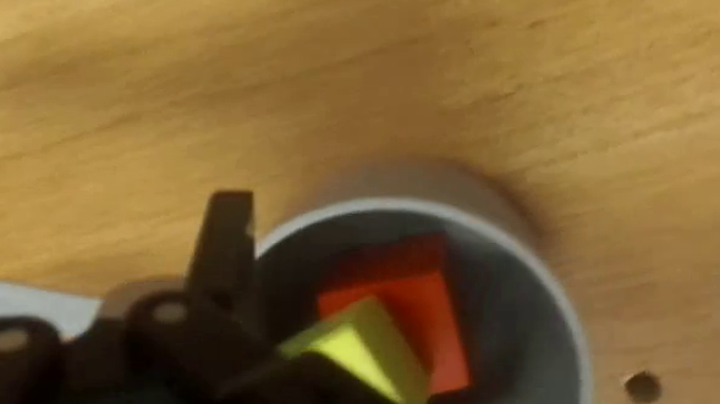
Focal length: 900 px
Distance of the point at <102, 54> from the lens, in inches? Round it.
I'd say 10 inches.
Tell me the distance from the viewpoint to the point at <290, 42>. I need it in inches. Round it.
The camera is 9 inches from the point at <290, 42>.
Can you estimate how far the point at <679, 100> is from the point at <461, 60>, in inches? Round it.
Roughly 2 inches.
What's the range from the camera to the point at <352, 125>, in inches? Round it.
10 inches or so.
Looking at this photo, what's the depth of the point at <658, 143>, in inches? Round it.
Around 9 inches.
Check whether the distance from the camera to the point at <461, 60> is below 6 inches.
No.
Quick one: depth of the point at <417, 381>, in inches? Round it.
Roughly 9 inches from the viewpoint.
